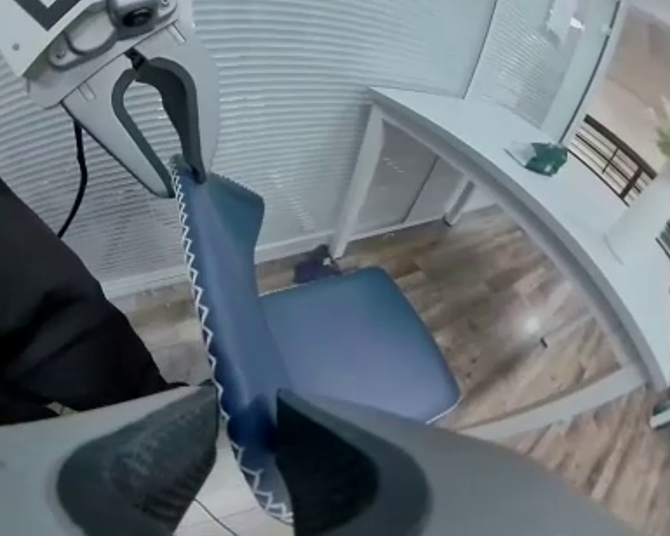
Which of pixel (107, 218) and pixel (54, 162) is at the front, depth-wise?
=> pixel (54, 162)
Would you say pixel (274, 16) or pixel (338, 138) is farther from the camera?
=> pixel (338, 138)
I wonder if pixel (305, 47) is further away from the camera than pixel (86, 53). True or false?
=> true
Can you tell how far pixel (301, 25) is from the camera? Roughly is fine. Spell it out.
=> fifty-four centimetres
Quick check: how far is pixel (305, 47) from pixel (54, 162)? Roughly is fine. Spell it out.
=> seventy-seven centimetres
